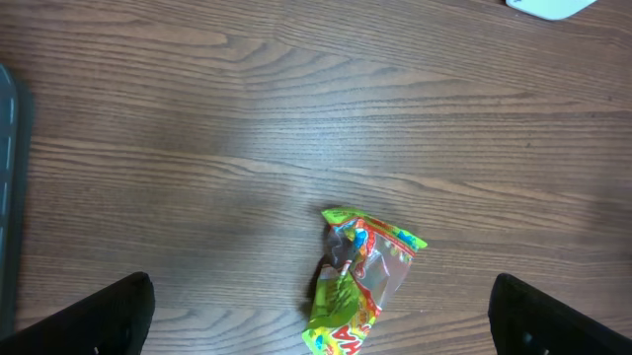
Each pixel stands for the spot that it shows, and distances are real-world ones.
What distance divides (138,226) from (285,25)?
256 mm

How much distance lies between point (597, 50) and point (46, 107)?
25.14 inches

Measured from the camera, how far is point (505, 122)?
0.394 m

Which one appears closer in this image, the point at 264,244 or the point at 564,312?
the point at 564,312

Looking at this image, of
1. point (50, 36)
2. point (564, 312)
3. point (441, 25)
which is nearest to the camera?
point (564, 312)

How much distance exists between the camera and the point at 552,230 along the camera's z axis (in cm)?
41.8

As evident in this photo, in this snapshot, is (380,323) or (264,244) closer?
(264,244)

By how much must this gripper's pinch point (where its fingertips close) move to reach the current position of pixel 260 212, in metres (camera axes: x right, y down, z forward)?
(-0.060, 0.002, 0.247)

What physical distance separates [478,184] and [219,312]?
1.098 ft

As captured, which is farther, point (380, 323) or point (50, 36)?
point (380, 323)

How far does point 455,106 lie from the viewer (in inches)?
14.93

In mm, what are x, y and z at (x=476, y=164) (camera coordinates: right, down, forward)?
(194, -18, 389)

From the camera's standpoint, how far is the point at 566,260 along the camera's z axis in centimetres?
42.6

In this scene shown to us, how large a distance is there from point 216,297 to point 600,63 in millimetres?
558

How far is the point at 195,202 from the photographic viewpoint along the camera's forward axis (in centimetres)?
32.9

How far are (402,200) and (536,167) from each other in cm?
18.9

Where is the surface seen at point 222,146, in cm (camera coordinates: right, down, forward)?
(-9.8, -3.3, 33.1)

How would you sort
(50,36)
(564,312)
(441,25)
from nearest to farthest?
1. (564,312)
2. (50,36)
3. (441,25)

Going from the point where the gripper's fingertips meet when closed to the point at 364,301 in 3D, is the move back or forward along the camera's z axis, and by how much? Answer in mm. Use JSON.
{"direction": "forward", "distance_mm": 209}

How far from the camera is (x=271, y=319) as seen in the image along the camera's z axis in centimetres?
35.2

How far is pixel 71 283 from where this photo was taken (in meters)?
0.312

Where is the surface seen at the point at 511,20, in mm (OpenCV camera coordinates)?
(236, -193, 387)

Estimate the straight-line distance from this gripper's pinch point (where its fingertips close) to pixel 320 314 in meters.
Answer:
0.250

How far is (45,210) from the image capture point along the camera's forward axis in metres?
0.303

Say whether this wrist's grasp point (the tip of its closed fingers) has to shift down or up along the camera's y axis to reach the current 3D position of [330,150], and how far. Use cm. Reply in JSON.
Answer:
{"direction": "up", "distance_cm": 6.5}

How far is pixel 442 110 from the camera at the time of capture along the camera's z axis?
1.235ft

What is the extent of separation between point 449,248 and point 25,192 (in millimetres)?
452
